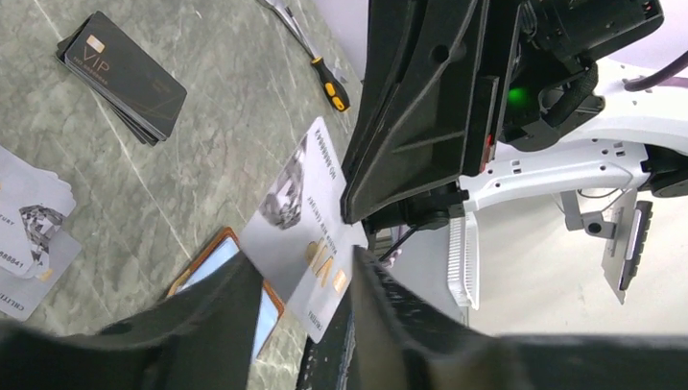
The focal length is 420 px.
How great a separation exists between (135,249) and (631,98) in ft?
1.33

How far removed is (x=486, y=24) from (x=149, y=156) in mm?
250

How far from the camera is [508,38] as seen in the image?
0.20 meters

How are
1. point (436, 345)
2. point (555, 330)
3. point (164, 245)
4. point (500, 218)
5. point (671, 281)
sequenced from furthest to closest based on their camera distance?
point (555, 330) → point (671, 281) → point (500, 218) → point (164, 245) → point (436, 345)

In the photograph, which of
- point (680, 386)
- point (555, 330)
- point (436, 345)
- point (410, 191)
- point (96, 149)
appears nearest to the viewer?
point (680, 386)

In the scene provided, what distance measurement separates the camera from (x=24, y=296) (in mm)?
216

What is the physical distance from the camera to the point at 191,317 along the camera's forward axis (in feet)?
0.26

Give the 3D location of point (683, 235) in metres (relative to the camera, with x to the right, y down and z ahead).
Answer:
(1.045, 0.126, 1.315)

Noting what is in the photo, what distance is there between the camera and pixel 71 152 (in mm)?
260

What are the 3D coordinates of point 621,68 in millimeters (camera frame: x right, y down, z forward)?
(230, -105, 355)

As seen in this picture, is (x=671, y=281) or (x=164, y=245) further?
(x=671, y=281)

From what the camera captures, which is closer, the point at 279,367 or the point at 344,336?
the point at 279,367

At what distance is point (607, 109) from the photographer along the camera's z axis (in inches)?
13.55

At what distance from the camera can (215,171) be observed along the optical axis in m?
0.37

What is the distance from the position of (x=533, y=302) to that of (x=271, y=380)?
1.50 metres

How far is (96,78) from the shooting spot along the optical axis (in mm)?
280

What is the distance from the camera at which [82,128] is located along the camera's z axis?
0.884 ft

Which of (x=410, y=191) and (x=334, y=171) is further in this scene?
(x=410, y=191)

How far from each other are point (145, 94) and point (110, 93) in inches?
1.13

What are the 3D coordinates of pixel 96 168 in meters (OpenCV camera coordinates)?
(-0.168, -0.018, 0.272)

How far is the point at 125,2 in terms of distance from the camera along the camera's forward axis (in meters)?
0.33

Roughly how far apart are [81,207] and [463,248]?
81.4 cm

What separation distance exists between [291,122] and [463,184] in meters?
0.22
